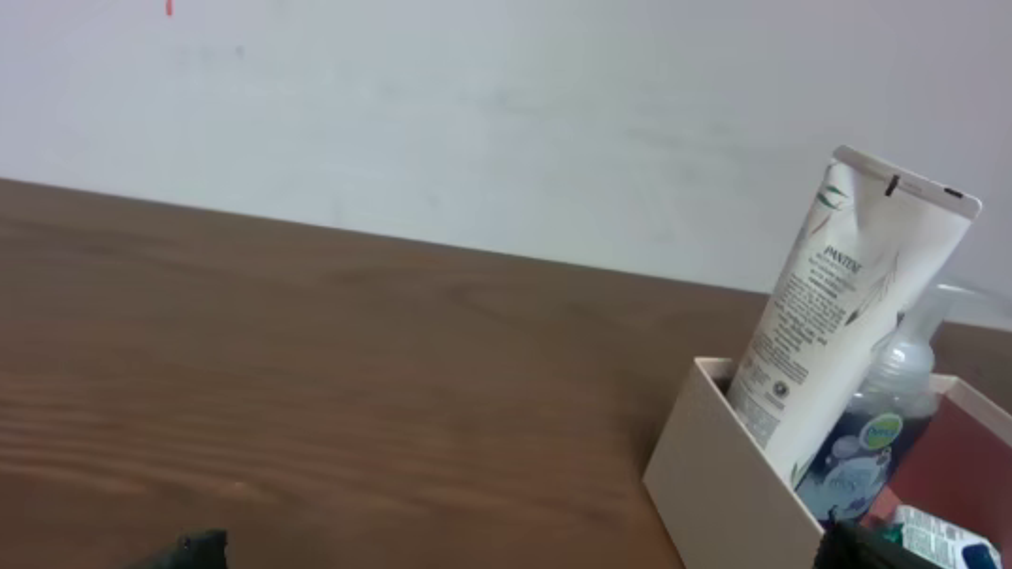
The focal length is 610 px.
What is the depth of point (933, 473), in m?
0.38
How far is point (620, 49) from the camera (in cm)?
52.6
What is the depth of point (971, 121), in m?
0.60
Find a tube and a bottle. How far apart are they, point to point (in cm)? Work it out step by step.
Tube: pixel (890, 219), depth ≈ 24.4 cm
Bottle: pixel (881, 424), depth ≈ 31.4 cm
Difference across the image ≈ 10.0 cm
Depth difference = 31.4 − 24.4 = 7.0 cm
Distance = √(difference across the image² + depth difference²) = √(10.0² + 7.0²) = 12.2 cm
